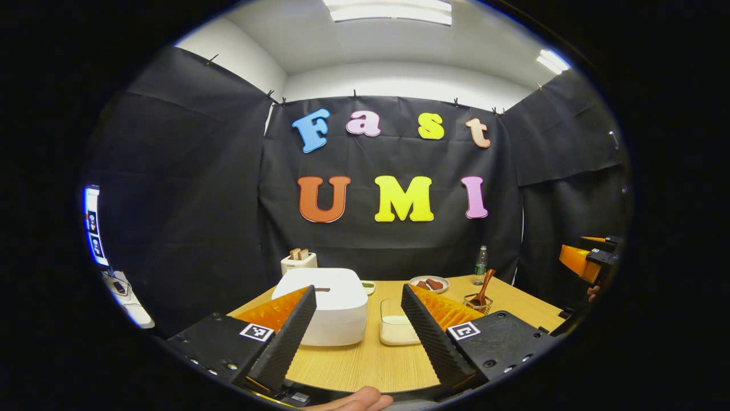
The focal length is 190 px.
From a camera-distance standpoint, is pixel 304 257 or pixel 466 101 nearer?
pixel 304 257

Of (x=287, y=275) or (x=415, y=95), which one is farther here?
(x=415, y=95)

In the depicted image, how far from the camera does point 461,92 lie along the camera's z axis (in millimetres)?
1023

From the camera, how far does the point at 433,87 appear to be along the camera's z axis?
3.421ft

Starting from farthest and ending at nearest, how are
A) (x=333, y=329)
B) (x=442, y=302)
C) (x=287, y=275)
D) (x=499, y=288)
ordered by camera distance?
(x=499, y=288) > (x=287, y=275) > (x=333, y=329) > (x=442, y=302)

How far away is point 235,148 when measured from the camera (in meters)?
0.769

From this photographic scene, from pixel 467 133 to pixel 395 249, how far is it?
0.951 m

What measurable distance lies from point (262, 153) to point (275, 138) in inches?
5.50

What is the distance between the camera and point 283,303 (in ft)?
0.337

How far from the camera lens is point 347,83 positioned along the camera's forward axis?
1.085 metres

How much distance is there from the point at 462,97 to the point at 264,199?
5.311 feet

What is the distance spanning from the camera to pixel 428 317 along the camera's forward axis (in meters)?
0.087

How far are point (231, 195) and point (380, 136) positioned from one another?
921 mm

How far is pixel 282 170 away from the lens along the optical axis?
0.994m

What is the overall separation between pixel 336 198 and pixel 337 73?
123.4 centimetres

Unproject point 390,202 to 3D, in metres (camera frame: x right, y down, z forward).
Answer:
(0.146, -0.034, 0.988)

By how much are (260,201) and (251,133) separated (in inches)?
18.93

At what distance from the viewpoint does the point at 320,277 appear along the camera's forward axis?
1.515 feet

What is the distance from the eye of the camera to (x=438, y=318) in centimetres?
8.3

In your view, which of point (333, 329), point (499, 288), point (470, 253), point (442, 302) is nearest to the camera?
point (442, 302)

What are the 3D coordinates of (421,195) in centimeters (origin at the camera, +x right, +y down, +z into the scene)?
(32.2, -8.2, 98.4)

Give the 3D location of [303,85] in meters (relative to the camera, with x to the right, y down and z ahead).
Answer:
(-0.488, -1.129, 1.103)

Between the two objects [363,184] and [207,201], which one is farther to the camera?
[363,184]
